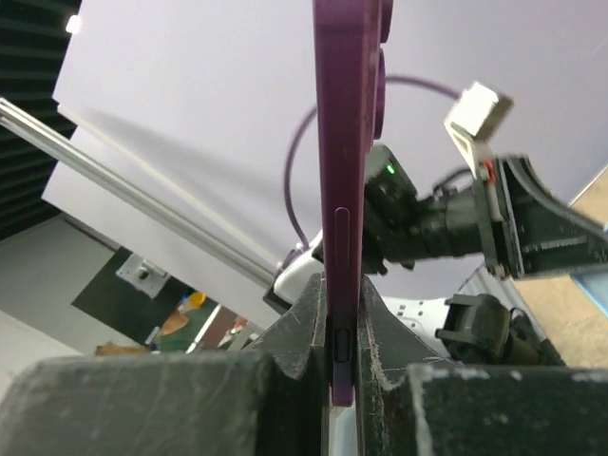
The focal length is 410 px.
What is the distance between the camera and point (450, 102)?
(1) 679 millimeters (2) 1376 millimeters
(1) 679 millimeters
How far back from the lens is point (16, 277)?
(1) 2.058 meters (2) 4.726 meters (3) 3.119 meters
(3) 3.119 meters
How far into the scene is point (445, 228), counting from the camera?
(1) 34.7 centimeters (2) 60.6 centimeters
(1) 34.7 centimeters
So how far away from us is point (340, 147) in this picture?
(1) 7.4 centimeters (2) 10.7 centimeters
(1) 7.4 centimeters
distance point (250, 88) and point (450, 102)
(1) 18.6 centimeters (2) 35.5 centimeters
(2) 35.5 centimeters
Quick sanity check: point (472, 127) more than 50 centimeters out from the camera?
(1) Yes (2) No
(2) No
